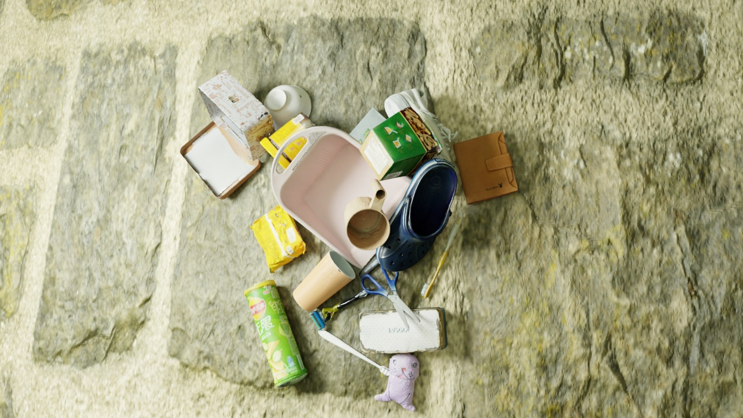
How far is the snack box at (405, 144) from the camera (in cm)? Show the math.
Opposite edges: (369, 165), (428, 127)
True span parallel to the image plane: about 13.6 cm
Apparent span = sqrt((428 - 369)^2 + (165 - 127)^2) = 70 px
Focal length: about 530 px
Depth = focal length * true span / apparent span = 530 * 13.6 / 70 = 103.0 cm
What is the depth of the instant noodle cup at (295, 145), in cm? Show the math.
Opposite edges: (271, 156), (310, 119)
True span parallel to the image plane: about 11.8 cm
Apparent span = sqrt((310 - 271)^2 + (156 - 119)^2) = 54 px
Depth = focal length * true span / apparent span = 530 * 11.8 / 54 = 115.8 cm
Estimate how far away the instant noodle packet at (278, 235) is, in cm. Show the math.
Opposite edges: (266, 213), (289, 262)
True span parallel to the image plane: about 12.0 cm
Apparent span = sqrt((289 - 266)^2 + (262 - 213)^2) = 54 px
Depth = focal length * true span / apparent span = 530 * 12.0 / 54 = 117.8 cm
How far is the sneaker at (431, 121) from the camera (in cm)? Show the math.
Opposite edges: (384, 102), (451, 158)
True span parallel to the image plane: about 18.3 cm
Apparent span = sqrt((451 - 384)^2 + (158 - 102)^2) = 87 px
Depth = focal length * true span / apparent span = 530 * 18.3 / 87 = 111.5 cm
